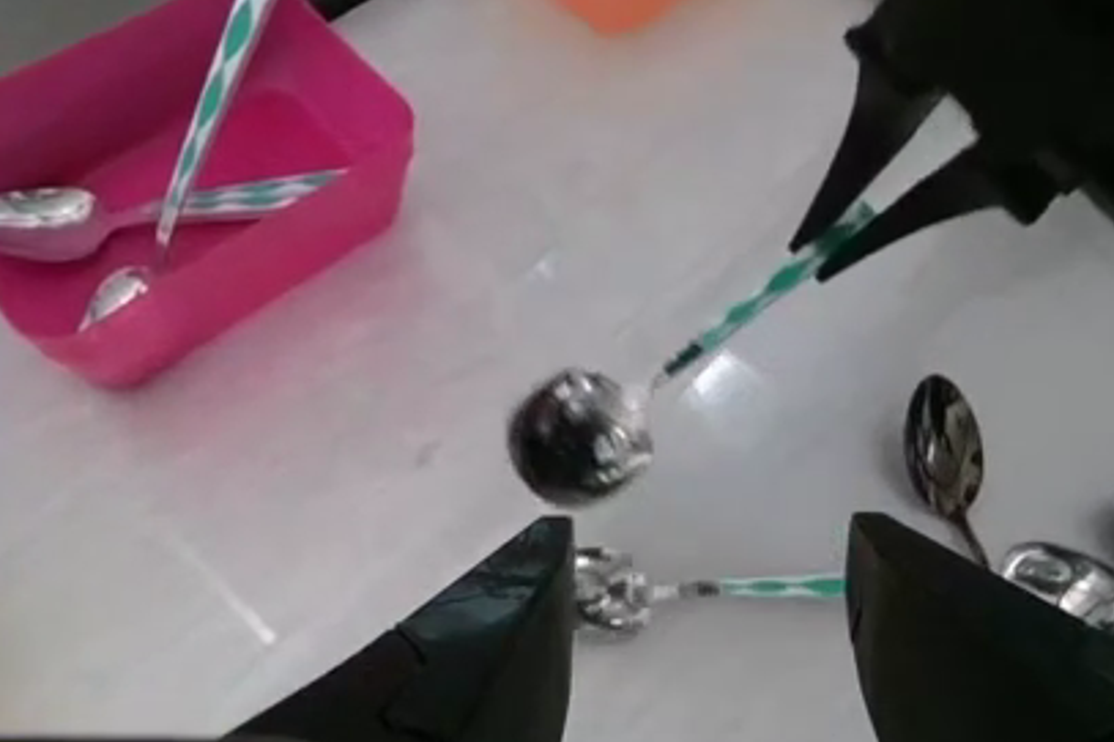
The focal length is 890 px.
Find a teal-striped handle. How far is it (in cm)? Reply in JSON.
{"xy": [247, 15], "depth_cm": 40.7}
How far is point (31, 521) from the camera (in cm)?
36.6
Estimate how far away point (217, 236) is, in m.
0.43
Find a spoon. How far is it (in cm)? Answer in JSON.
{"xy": [942, 436], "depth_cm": 42.3}
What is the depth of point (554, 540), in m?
0.10
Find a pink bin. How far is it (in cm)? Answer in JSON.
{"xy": [78, 121], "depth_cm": 40.4}
